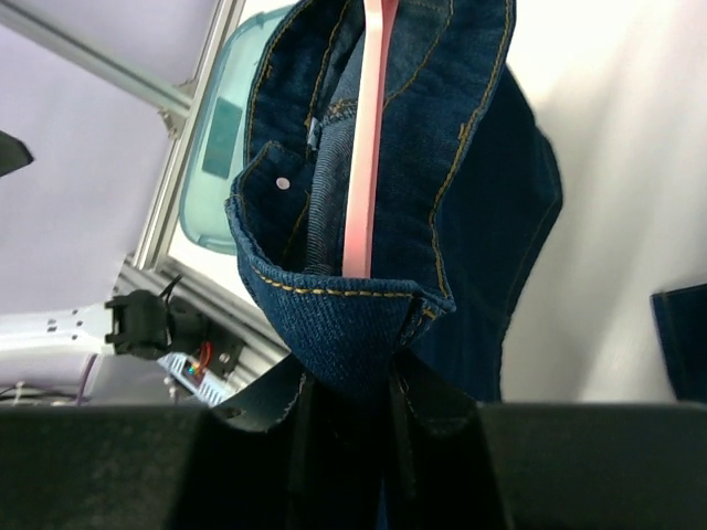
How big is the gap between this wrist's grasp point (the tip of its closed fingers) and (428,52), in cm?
10.3

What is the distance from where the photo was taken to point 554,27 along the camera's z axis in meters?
0.477

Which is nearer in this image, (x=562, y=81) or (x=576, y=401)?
(x=576, y=401)

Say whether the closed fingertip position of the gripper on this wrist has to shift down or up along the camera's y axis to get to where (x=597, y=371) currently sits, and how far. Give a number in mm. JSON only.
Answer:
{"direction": "down", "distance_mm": 73}

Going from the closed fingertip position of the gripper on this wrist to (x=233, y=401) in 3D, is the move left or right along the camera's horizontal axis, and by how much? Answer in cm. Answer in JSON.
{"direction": "left", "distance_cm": 2.1}

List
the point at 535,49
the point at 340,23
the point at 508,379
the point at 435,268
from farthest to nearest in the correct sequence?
the point at 535,49 → the point at 508,379 → the point at 340,23 → the point at 435,268

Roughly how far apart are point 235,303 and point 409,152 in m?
0.575

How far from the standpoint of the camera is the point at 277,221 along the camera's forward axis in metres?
0.141

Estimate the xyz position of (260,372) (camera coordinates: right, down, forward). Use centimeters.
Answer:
(-13.8, 14.5, 61.1)

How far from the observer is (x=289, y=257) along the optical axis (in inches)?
5.30

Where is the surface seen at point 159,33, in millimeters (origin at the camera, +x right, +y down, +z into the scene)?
(-359, -428, 775)

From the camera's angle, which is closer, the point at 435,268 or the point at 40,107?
the point at 435,268

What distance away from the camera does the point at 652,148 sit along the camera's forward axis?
1.310 feet

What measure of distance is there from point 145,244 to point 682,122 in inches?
31.48

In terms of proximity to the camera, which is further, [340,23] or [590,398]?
[590,398]

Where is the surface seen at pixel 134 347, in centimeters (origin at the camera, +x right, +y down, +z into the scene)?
(-29.7, 10.3, 57.0)

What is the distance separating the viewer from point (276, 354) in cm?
60.3

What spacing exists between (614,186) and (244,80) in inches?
22.54

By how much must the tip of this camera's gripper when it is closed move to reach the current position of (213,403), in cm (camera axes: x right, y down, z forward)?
(-21.5, 18.2, 49.9)

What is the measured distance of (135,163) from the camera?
815mm

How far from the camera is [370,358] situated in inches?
3.83

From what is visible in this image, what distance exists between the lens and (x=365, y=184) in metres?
0.123

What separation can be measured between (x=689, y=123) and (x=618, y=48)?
0.110 m

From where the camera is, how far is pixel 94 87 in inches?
28.09

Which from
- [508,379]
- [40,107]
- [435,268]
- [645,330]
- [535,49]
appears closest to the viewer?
[435,268]

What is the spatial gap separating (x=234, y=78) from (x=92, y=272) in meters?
0.464

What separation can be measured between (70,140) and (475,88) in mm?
783
